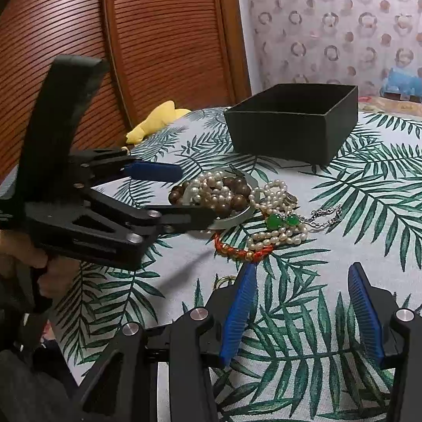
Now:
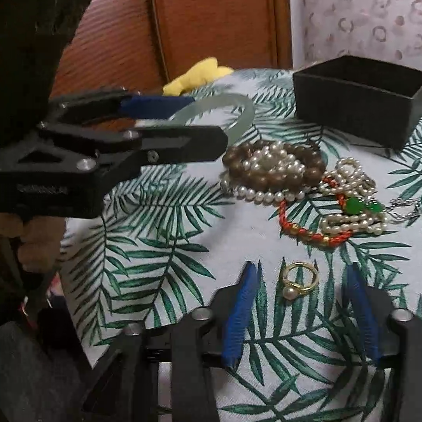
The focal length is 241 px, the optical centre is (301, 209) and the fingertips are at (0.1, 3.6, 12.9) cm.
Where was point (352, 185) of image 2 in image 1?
[274, 204]
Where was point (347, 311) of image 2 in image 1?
[269, 314]
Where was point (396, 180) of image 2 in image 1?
[319, 193]
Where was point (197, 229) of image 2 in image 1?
[151, 259]
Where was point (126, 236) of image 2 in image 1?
[98, 272]
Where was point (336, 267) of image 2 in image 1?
[259, 276]
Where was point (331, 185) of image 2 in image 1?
[258, 207]
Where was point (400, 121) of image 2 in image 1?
[318, 139]
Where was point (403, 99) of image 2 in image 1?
[318, 118]
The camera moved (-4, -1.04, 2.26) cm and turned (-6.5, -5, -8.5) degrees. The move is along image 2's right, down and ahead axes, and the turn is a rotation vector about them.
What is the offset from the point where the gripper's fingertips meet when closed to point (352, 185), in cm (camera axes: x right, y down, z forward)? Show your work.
Match in image 1: (274, 204)
Lens distortion: small
Without the rotation = (274, 204) rotated by (6.5, 5, 8.5) degrees = (298, 174)
Parallax in x = 298 − 352 = -54 px
Pixels from centre = 298 − 301 = -3 px
Depth = (focal length × move right − pixels from centre × move ahead) ÷ parallax = (241 × (-4) − (-3) × 2.26) ÷ (-54) = (-964 − (-6.78)) ÷ (-54) = -957.22 ÷ (-54) = 17.7 cm
Right of the camera = (x − centre x) × depth ÷ focal length = (352 − 301) × 17.7 ÷ 241 = 3.7 cm
Down from the camera = (y − centre y) × depth ÷ focal length = (185 − 209) × 17.7 ÷ 241 = -1.8 cm
From the fingertips = (right, down, depth) − fingertips = (3.7, -1.8, 17.7) − (0.1, 3.6, 12.9) = (3.6, -5.4, 4.8) cm
Between the fingers? no
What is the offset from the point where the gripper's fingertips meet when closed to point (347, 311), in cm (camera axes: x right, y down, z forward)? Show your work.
Match in image 1: (269, 314)
Lens distortion: too large to triangulate
Depth by eye ≈ 12.1 cm
Right of the camera ≈ 2.5 cm
Down from the camera ≈ 5.6 cm
From the fingertips = (right, down, depth) − fingertips = (2.5, 5.6, 12.1) − (0.1, 3.6, 12.9) = (2.4, 2.0, -0.8) cm
Between the fingers? maybe
